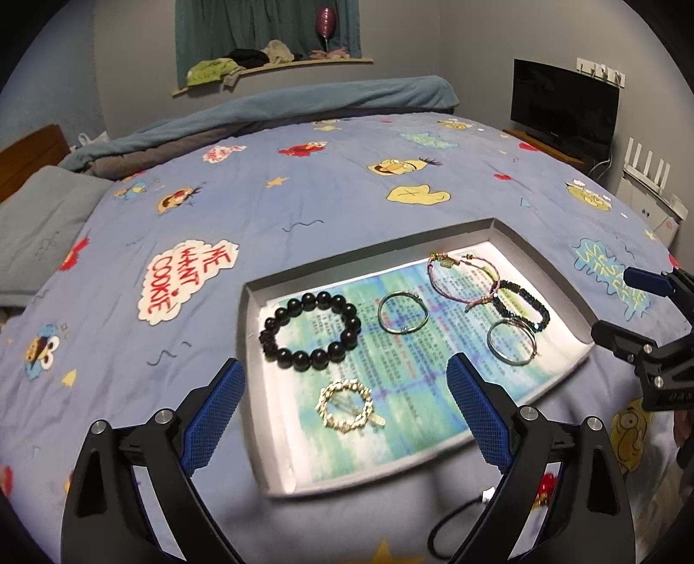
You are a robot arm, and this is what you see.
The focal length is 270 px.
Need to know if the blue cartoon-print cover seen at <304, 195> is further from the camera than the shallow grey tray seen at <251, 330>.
yes
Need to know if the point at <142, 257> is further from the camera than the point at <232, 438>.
yes
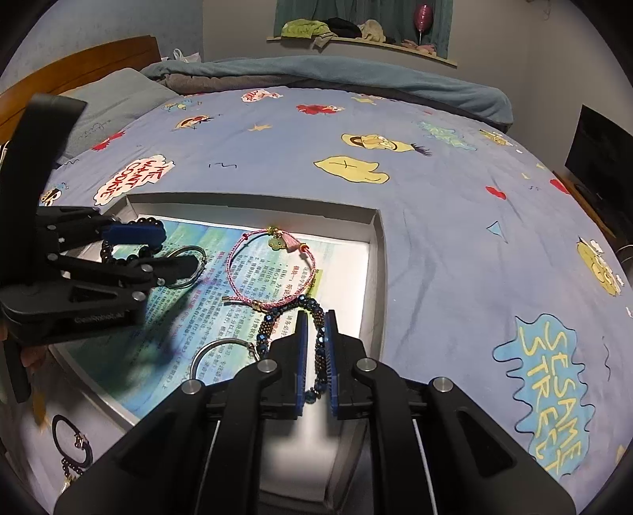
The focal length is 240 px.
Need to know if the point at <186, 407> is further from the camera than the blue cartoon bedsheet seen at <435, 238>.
no
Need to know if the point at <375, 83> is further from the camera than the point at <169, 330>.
yes
